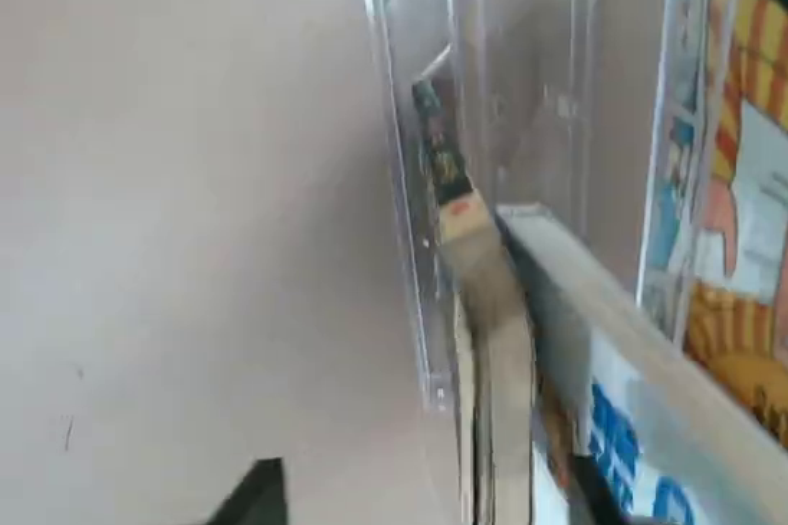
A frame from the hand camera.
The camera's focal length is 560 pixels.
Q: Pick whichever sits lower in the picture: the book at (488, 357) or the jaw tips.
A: the jaw tips
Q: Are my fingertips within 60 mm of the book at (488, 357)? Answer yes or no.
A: yes
